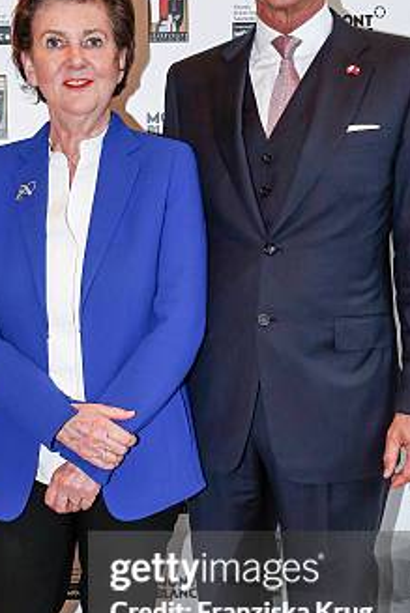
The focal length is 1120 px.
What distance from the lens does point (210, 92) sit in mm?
2114

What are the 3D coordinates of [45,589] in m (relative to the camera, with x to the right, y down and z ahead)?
(-0.29, 0.52, 2.00)

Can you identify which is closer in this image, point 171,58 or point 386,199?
point 386,199

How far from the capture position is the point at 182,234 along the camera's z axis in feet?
6.39

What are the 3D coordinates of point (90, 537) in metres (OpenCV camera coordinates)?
(-0.20, 0.41, 1.98)

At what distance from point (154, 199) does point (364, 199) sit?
14.4 inches

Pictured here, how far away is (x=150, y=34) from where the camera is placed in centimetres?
252

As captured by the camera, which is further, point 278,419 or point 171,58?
point 171,58

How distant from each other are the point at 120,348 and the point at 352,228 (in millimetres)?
457

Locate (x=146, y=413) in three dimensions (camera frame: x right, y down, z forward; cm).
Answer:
(-10, 18, 191)

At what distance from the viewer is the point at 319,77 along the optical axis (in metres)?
2.01

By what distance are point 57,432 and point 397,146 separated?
2.53ft

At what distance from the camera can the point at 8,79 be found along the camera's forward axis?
8.22 feet

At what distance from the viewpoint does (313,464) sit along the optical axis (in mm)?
2007

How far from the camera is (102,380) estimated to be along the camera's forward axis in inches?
76.2

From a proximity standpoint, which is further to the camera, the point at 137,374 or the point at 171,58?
the point at 171,58

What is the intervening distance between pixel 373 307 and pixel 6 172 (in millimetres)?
702

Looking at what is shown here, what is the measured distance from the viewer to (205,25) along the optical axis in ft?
8.24

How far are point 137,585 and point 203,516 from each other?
0.62 ft

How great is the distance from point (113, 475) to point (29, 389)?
21 centimetres

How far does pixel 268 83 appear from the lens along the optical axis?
208 cm
